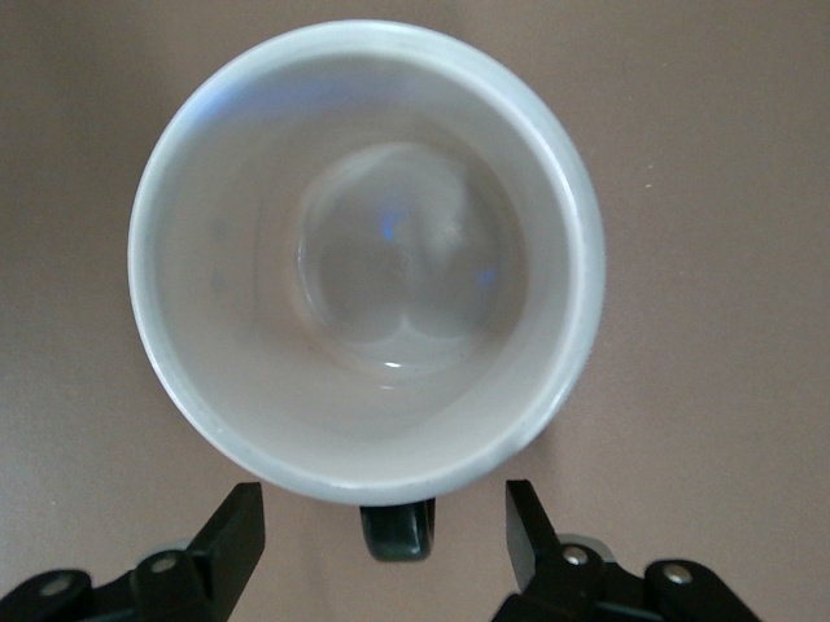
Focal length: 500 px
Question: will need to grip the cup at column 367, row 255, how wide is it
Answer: Close to 0.099 meters.

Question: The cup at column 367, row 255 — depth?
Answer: Approximately 0.183 meters.

